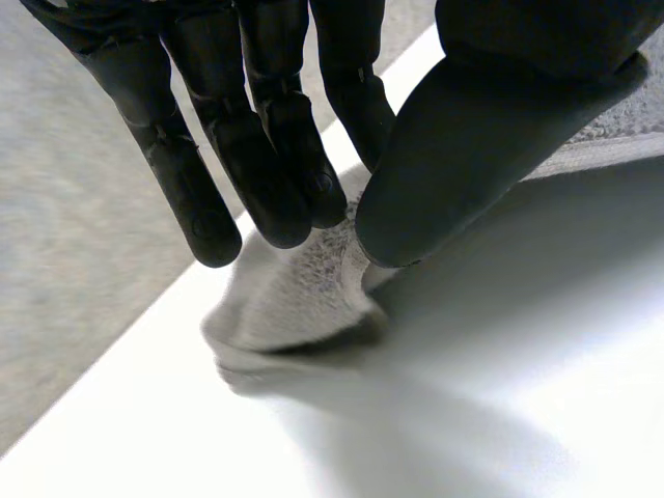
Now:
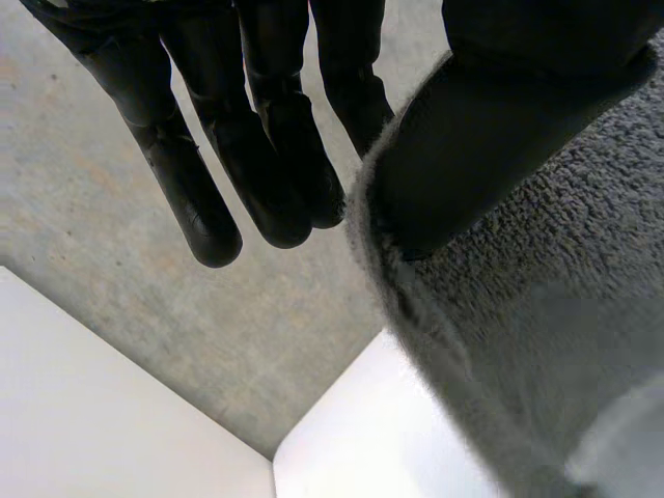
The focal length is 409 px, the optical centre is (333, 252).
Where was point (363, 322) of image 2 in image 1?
[69, 341]
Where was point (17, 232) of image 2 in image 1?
out of view
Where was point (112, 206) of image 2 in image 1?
out of view
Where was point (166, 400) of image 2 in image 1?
out of view
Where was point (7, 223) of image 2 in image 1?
out of view
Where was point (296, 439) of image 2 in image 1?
out of view
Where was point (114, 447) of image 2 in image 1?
out of view
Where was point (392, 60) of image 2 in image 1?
out of view
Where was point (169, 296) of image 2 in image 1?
out of view
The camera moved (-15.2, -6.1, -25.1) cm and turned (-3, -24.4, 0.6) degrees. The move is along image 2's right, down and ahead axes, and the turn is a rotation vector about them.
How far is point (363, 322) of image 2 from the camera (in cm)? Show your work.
In image 1: (69, 341)
Lens distortion: small
Without the rotation = (69, 341) rotated by (3, 24.4, -0.6) degrees = (274, 308)
Shift in x = 274 − 363 = -89 px
Pixels from centre = 274 − 333 = -59 px
Depth = (focal length × move right − pixels from centre × move ahead) / shift = (409 × (-15.2) − (-59) × (-25.1)) / (-89) = (-6216.8 − 1480.9) / (-89) = -7697.7 / (-89) = 86.5 cm
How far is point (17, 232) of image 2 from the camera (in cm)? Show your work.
In image 1: out of view, so can't triangulate
Estimated depth ≈ 68.4 cm
